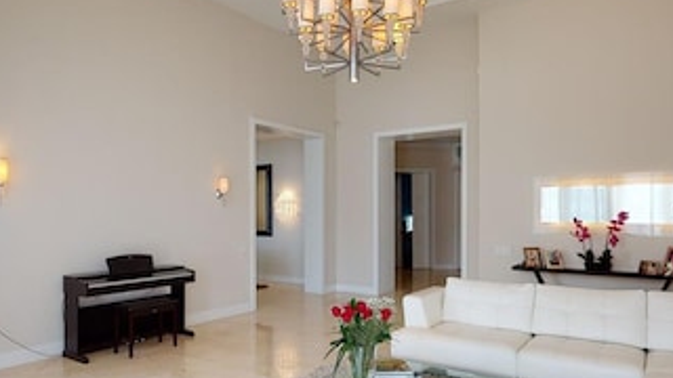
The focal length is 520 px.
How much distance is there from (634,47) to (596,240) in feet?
6.88

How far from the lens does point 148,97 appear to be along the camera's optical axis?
217 inches

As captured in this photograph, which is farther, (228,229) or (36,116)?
(228,229)

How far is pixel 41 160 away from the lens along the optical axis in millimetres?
4456

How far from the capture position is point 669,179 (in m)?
5.81

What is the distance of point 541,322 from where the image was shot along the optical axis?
4142 millimetres

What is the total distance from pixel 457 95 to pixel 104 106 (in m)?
4.83

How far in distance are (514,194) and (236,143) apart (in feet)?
11.5

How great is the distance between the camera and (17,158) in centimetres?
428

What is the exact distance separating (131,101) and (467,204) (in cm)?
454

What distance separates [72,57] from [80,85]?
10.1 inches

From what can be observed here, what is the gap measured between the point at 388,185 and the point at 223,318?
3565 mm

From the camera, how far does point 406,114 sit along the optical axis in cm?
809

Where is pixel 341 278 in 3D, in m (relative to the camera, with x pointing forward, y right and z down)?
(8.53, 0.03, 1.49)

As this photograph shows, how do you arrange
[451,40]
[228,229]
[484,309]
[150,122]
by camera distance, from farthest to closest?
1. [451,40]
2. [228,229]
3. [150,122]
4. [484,309]

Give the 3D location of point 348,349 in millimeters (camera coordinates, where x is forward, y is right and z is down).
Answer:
(2605, 42, 819)

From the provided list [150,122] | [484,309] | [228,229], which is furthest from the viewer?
[228,229]

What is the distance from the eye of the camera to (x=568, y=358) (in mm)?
3517

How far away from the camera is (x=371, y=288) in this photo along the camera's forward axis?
8.26 meters

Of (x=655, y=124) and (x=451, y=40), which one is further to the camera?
(x=451, y=40)

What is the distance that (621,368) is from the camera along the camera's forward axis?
3374 mm

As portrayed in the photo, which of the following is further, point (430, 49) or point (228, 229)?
point (430, 49)

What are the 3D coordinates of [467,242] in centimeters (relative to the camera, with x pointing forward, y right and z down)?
(729, 173, 75)
